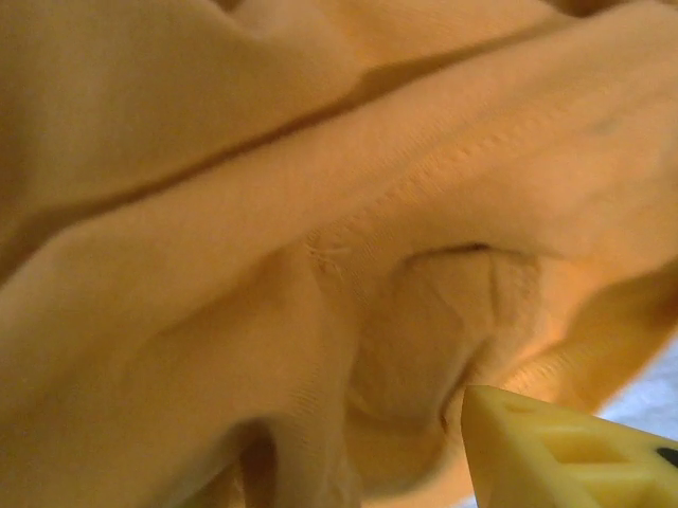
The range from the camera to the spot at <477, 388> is 3 in.
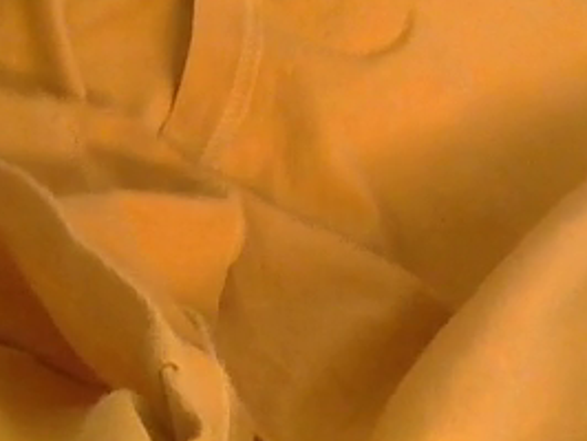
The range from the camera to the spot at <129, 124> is 11 in.
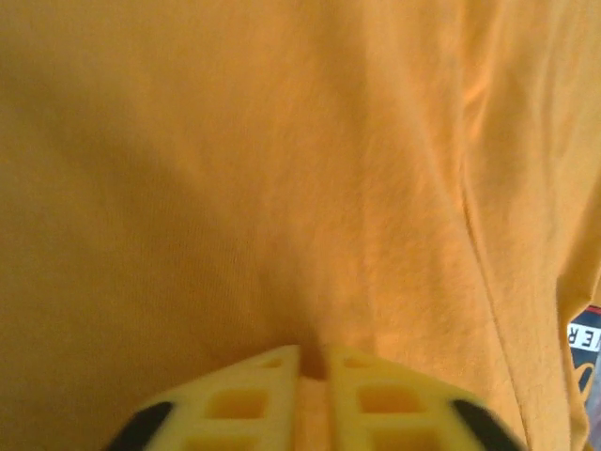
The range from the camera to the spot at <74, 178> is 3 in.
